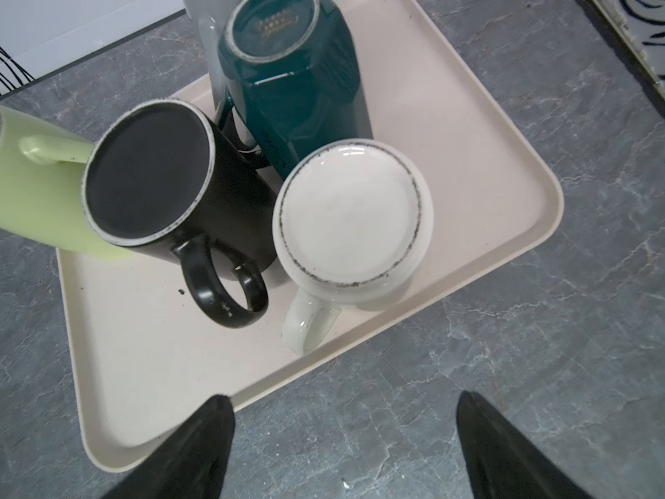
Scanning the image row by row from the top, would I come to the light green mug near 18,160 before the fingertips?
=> Yes.
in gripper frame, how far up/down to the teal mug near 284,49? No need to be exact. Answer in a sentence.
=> In the gripper's own frame, the vertical correction needed to align with the teal mug near 284,49 is 11 cm up.
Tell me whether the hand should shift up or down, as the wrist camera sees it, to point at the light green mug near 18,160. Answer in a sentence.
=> Going by the hand-eye camera, the hand must shift toward the light green mug near 18,160 up.
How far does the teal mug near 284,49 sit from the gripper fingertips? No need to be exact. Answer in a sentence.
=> The teal mug near 284,49 is located 14 cm from the end effector's fingertips.
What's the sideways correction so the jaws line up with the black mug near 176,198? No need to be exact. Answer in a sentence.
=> Relative to the jaws, the side-to-side position of the black mug near 176,198 is 8 cm to the left.
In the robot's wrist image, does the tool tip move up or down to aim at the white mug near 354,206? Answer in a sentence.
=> As shown by the wrist cam, the gripper reaches the white mug near 354,206 in aim by moving up.
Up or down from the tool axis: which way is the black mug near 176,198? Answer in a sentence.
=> For pointing at the black mug near 176,198, the required vertical shift in gripper coordinates is up.
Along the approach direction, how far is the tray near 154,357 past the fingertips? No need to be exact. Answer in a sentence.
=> Looking down the gripper's axis, the fingertips are behind the tray by 10 cm.
